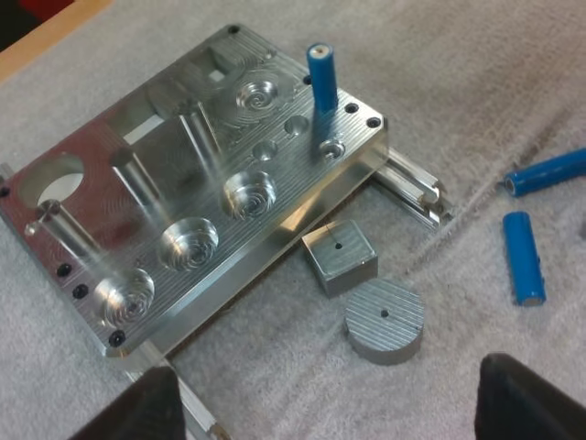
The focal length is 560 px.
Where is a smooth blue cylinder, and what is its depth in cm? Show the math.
Pixel: (522, 249)
Edges: (515, 212), (532, 304)
Size in the image = sqrt((532 - 515)^2 + (304 - 212)^2) = 94 px
Physical size ≈ 6.7 cm
Distance = focal length * physical size / size in the image = 560 * 6.7 / 94 = 39.9 cm
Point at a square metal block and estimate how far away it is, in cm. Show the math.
Pixel: (344, 258)
Edges: (314, 268), (369, 242)
Size in the image = sqrt((369 - 314)^2 + (268 - 242)^2) = 61 px
Physical size ≈ 4.1 cm
Distance = focal length * physical size / size in the image = 560 * 4.1 / 61 = 37.6 cm
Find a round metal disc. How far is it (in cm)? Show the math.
Pixel: (383, 312)
Edges: (376, 362), (392, 282)
Size in the image = sqrt((392 - 376)^2 + (362 - 282)^2) = 82 px
Physical size ≈ 5.2 cm
Distance = focal length * physical size / size in the image = 560 * 5.2 / 82 = 35.5 cm
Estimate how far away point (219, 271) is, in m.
0.36
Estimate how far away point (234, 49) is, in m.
0.46
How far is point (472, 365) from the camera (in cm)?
35.5
